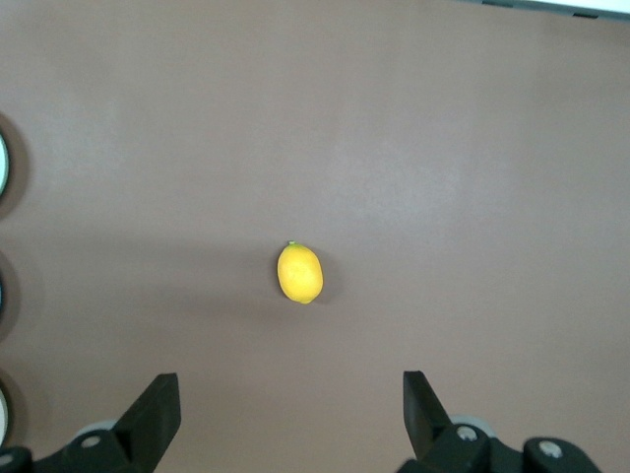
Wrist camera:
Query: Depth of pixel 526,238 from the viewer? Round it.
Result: Roughly 59 cm.
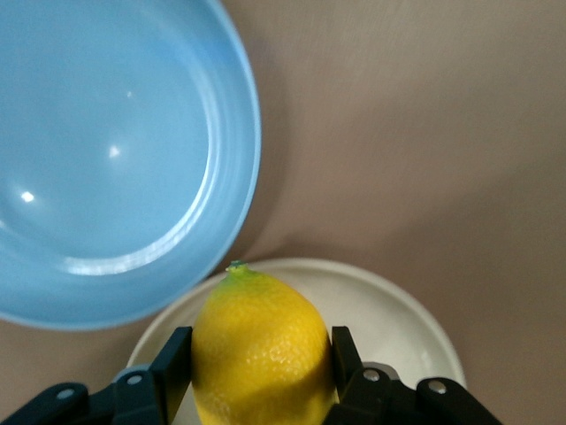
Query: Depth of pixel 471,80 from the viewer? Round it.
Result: Roughly 18 cm.
